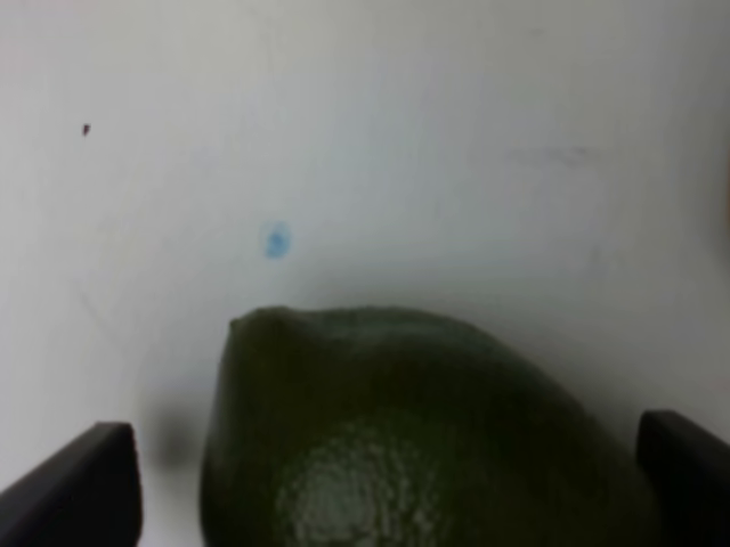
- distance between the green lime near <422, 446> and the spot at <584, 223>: 5.5 cm.
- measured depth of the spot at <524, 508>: 8.2 cm.
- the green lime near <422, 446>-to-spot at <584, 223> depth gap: 3.4 cm.
